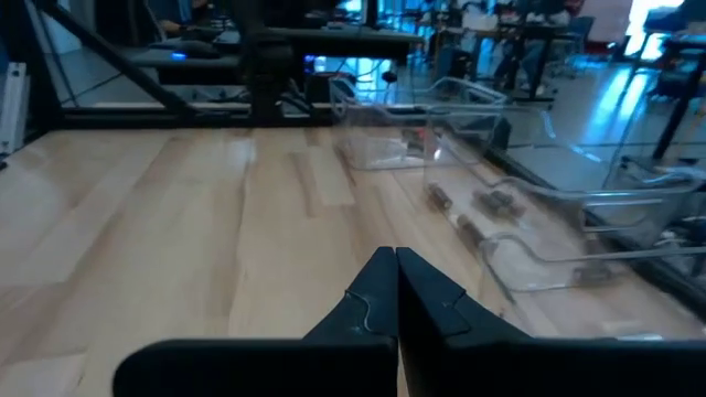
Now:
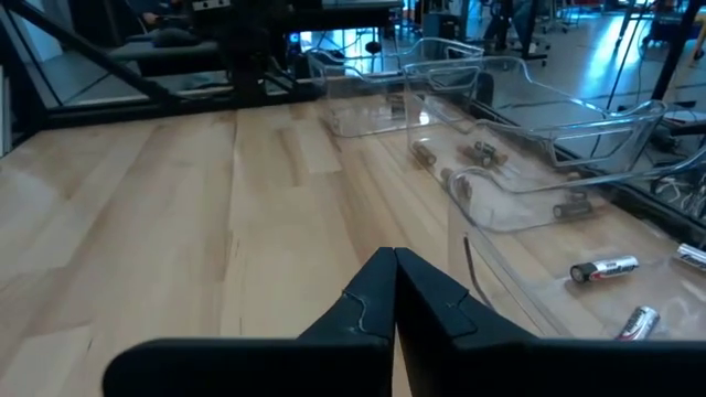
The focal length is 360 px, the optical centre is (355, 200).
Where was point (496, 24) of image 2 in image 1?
[507, 64]
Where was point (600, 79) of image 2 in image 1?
[604, 128]
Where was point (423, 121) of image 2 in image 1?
[436, 159]
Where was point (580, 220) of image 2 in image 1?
[599, 285]
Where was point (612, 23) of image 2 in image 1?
[618, 75]
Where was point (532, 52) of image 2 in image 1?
[539, 94]
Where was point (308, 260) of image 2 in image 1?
[318, 302]
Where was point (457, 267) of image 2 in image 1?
hidden
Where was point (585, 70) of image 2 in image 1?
[590, 117]
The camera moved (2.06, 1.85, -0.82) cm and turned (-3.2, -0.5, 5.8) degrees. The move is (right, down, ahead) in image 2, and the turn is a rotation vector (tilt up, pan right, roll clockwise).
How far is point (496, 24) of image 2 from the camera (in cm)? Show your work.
In image 1: (507, 64)
Lens distortion: small
With the camera's turn undone = (507, 64) rotated by (3.2, 0.5, -5.8) degrees = (498, 25)
Disparity in x = 498 - 496 = 2 px, too small to triangulate
Depth ~ 435.3 cm
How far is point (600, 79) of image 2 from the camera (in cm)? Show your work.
In image 1: (604, 128)
Lens distortion: small
With the camera's turn undone = (604, 128) rotated by (3.2, 0.5, -5.8) degrees = (603, 81)
Disparity in x = 603 - 600 = 3 px, too small to triangulate
Depth ~ 348.7 cm
